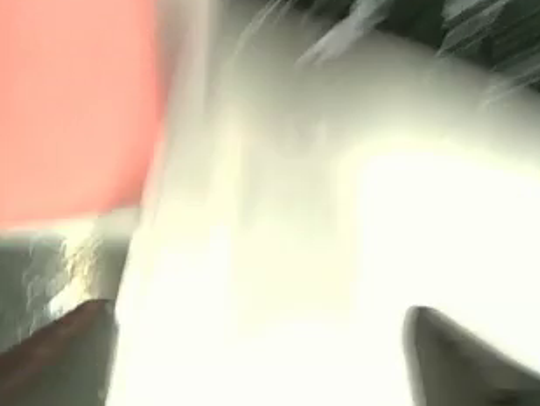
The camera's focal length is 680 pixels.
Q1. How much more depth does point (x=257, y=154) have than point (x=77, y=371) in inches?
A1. 7.2

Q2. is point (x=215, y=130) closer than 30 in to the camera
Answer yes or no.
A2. Yes

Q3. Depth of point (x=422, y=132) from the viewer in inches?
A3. 11.8

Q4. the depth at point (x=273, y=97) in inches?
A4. 11.6

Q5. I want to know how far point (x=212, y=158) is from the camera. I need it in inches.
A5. 11.6

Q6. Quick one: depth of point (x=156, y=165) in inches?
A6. 9.6

